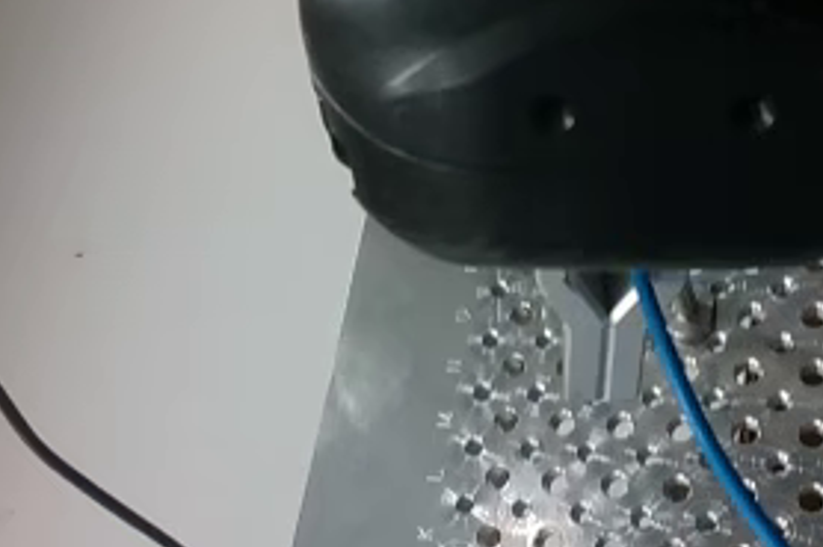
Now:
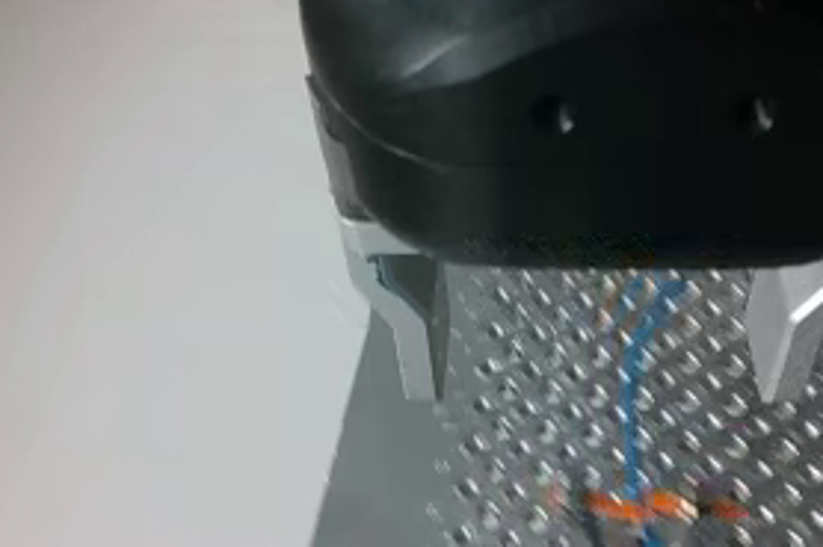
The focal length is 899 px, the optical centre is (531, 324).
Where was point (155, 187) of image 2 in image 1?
out of view
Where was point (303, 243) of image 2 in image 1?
out of view
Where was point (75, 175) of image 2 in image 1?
out of view
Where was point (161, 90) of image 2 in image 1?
out of view
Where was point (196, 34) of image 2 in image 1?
out of view
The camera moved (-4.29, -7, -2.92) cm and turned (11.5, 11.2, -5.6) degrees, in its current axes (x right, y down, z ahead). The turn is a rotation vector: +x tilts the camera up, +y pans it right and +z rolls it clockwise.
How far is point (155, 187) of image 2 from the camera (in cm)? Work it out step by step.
Same point in image 1: out of view, so can't triangulate
Estimated depth: about 50.7 cm
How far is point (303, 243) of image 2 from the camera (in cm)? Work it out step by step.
Same point in image 1: out of view, so can't triangulate
Estimated depth: about 47.2 cm
